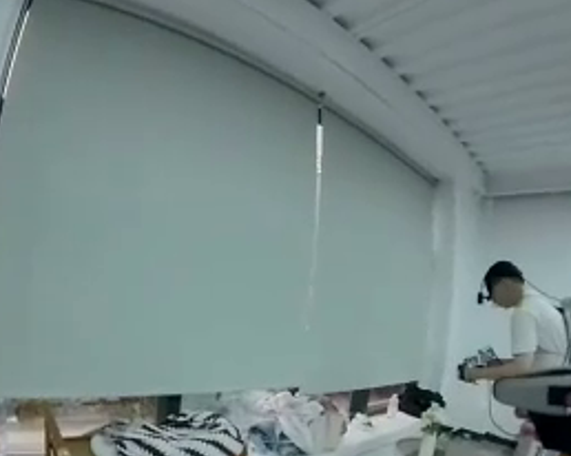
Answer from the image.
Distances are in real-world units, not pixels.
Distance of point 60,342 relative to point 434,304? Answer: 3.15 m
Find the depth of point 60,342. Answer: Depth: 1.03 m.
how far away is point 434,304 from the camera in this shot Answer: Close to 3.19 m.
